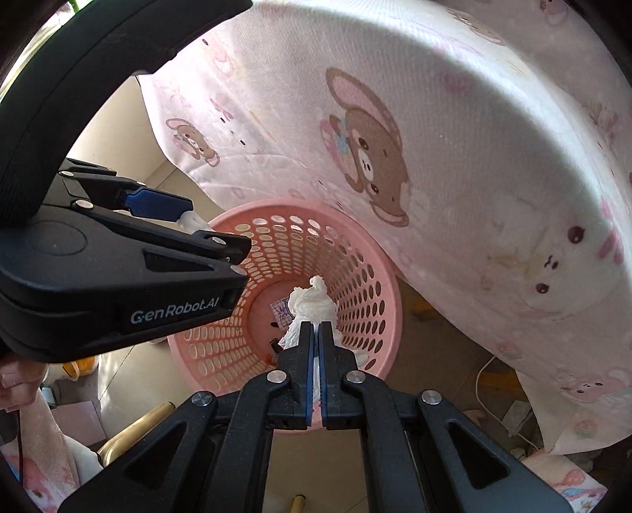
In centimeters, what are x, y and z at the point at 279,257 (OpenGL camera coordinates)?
(-5.6, 1.4, -37.3)

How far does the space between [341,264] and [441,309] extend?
0.516 feet

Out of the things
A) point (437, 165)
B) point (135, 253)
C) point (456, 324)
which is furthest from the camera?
point (456, 324)

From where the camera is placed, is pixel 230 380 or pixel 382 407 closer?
pixel 382 407

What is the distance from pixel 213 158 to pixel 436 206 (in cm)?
29.7

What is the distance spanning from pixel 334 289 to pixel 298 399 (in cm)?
33.4

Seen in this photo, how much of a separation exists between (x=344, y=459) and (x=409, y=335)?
0.951 ft

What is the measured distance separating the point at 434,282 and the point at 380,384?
0.117 m

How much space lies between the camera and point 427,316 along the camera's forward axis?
42.6cm

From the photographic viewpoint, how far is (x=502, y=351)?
0.442 feet

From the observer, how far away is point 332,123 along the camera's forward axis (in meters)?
0.098

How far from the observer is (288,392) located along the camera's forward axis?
0.076m

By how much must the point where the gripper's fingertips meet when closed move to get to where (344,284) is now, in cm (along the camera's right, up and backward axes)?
(4.1, 0.9, -22.7)

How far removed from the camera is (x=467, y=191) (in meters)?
0.069

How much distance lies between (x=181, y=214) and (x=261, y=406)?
0.144 metres

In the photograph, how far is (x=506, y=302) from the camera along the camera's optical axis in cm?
9.5

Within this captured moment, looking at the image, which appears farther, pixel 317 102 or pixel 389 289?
pixel 389 289

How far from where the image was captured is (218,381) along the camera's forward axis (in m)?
0.235

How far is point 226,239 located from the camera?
12.0 cm

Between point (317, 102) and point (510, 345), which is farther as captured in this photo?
point (510, 345)

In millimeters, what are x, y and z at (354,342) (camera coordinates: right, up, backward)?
(54, -106, -321)

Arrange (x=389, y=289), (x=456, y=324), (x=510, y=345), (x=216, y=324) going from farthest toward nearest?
1. (x=216, y=324)
2. (x=389, y=289)
3. (x=456, y=324)
4. (x=510, y=345)

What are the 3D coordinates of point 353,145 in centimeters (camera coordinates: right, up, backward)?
(1.8, 5.7, -10.3)

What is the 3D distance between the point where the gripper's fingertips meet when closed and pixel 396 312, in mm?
129

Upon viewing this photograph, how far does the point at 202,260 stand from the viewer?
2.93 inches

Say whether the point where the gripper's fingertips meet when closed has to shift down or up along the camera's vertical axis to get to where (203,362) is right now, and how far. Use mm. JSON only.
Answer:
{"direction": "down", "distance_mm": 73}

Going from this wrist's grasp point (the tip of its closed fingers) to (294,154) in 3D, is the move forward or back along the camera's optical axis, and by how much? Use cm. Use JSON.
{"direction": "forward", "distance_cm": 4.3}
